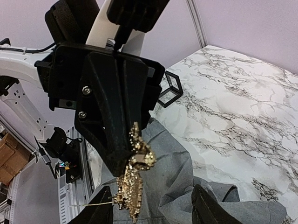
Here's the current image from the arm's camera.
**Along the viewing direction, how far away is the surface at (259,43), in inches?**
About 17.7 inches from the camera.

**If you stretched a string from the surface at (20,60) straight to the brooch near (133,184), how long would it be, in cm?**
The distance is about 28.5 centimetres.

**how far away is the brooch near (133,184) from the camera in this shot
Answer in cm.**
6.0 centimetres.

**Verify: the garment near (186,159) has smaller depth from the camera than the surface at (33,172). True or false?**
True.

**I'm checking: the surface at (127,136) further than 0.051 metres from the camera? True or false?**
True.

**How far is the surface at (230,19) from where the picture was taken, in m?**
0.497 metres.

